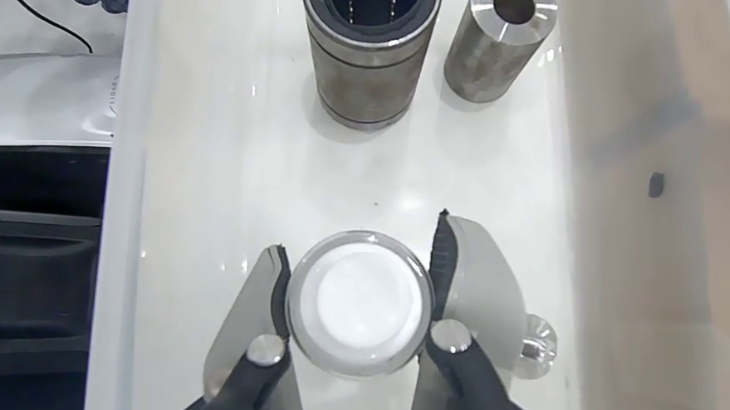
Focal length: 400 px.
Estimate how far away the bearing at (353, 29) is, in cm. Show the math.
Real span ≈ 4.6 cm
Edge pixels: (307, 29), (433, 29)
Span in the image = 433 − 307 = 126 px
Depth = focal length × real span ÷ span in the image = 400 × 4.6 ÷ 126 = 14.6 cm
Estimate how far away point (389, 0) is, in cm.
16.2
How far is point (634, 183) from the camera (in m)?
0.16
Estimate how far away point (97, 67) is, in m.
0.47
